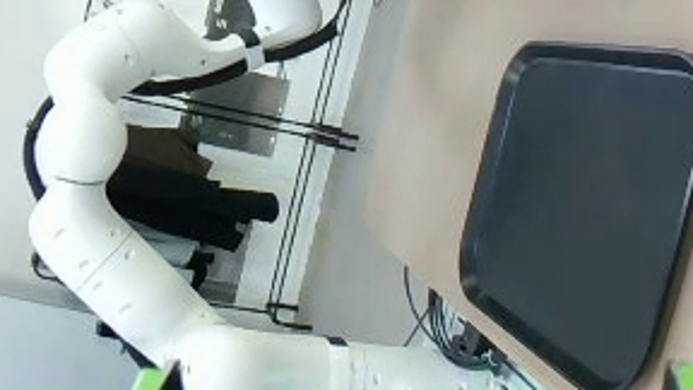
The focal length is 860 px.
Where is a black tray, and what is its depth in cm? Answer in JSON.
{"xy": [573, 246], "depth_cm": 70.3}
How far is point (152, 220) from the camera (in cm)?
430.9
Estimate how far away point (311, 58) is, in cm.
465.8
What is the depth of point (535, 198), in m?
0.782
